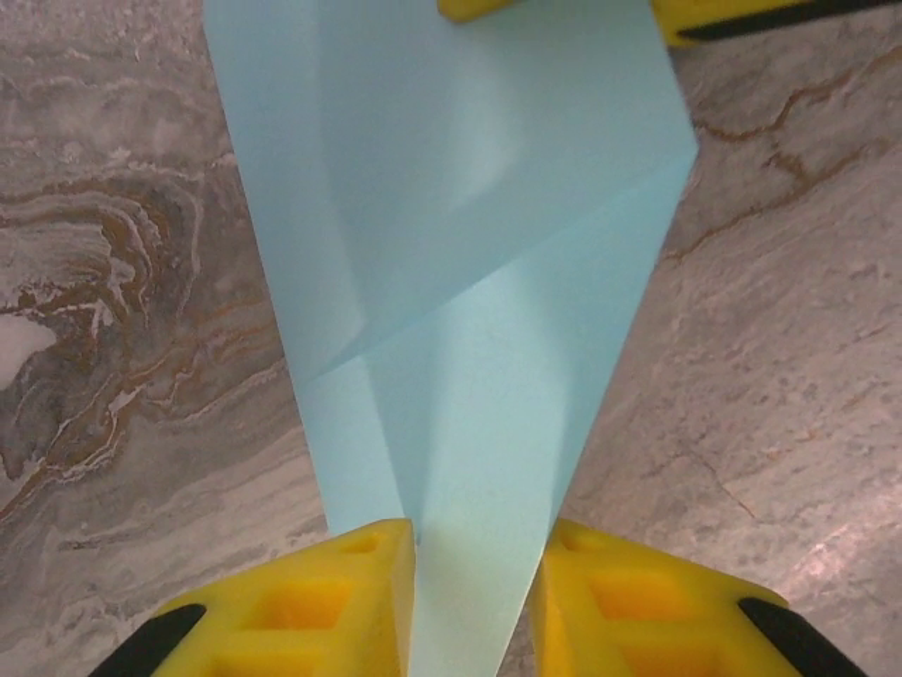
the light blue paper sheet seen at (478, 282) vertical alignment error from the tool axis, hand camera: Up by 4.0 centimetres.
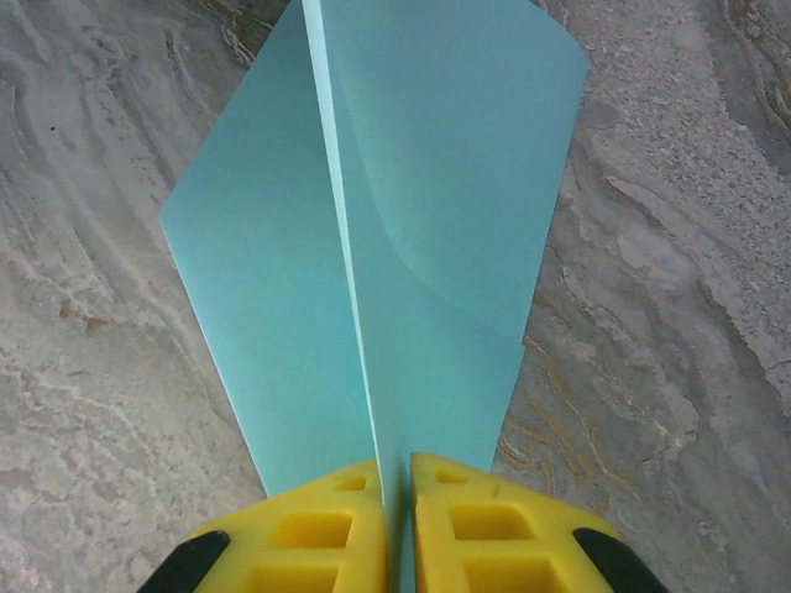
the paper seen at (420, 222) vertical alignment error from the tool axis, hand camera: Up by 3.4 centimetres.
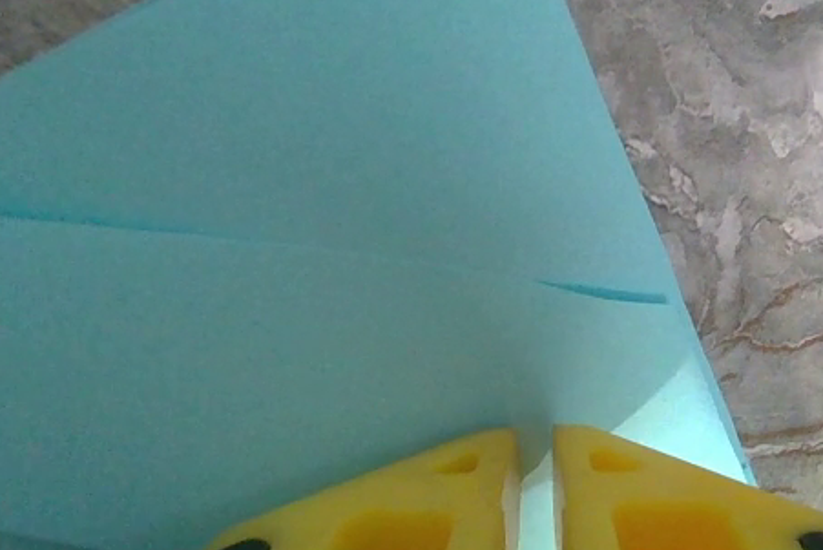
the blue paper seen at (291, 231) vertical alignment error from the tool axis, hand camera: Up by 3.8 centimetres.
